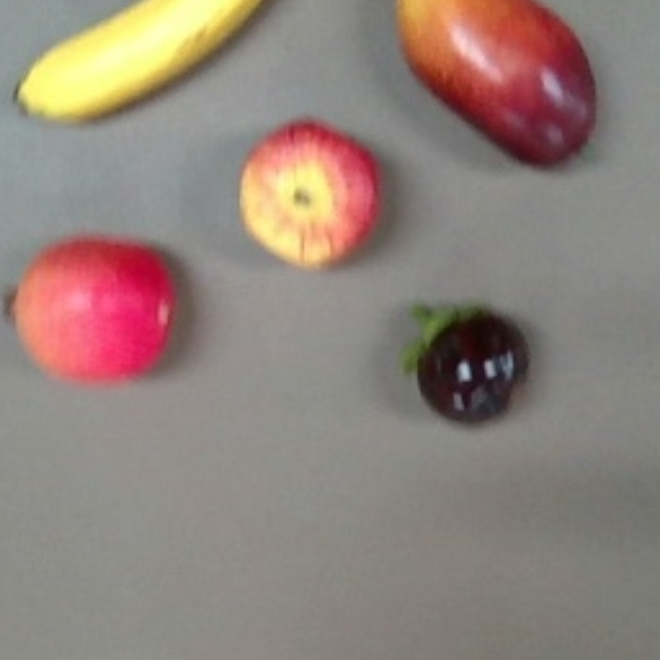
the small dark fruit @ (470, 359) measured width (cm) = 6.3
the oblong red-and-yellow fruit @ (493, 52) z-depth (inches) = 18.3
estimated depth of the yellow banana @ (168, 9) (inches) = 19.2
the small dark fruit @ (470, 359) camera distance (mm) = 502
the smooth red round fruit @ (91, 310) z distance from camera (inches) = 19.2
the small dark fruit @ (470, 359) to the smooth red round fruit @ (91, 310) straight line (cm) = 18.9
